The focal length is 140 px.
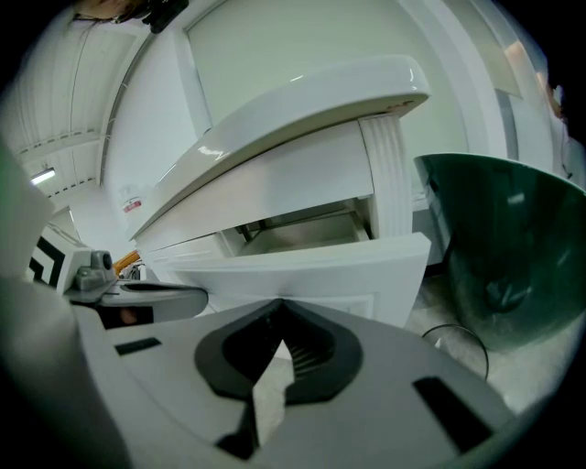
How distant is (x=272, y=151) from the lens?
15.7cm

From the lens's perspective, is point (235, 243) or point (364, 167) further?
point (235, 243)

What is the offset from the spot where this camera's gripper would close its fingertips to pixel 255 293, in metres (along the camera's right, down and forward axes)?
(-0.023, -0.001, 0.008)

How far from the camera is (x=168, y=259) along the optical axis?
38.5 cm

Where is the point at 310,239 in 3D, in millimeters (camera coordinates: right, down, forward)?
(49, 11, 309)

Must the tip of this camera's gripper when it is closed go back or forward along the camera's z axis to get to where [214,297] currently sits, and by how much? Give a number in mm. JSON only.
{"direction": "forward", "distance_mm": 30}

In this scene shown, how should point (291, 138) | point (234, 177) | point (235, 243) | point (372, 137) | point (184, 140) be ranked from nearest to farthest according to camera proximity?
point (372, 137), point (291, 138), point (234, 177), point (235, 243), point (184, 140)

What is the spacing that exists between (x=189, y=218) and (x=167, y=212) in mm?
87

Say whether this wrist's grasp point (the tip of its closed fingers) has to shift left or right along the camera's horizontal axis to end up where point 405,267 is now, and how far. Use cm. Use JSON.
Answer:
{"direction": "right", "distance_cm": 7.8}

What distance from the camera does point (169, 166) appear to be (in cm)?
74.2

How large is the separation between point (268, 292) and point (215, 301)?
0.265 ft

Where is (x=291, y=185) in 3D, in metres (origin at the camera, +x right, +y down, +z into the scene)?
(0.003, -0.064, 0.173)

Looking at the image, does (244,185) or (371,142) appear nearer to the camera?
(371,142)

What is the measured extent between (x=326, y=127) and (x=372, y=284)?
160 millimetres

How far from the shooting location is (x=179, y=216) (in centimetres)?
26.3

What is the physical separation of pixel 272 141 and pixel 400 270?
169 mm

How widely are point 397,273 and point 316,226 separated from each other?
0.23 meters

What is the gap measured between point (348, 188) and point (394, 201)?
59mm

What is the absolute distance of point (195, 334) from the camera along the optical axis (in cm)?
5.1

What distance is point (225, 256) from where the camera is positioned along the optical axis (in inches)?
11.10

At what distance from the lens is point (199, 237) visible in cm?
28.1

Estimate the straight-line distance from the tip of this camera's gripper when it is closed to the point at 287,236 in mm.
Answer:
222

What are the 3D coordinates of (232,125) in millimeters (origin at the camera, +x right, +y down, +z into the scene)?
(-61, -117, 119)

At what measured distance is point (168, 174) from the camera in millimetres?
175

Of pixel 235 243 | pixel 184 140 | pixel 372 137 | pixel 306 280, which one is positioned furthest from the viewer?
pixel 184 140

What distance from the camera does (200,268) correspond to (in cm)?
12.9

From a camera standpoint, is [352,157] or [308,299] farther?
[352,157]
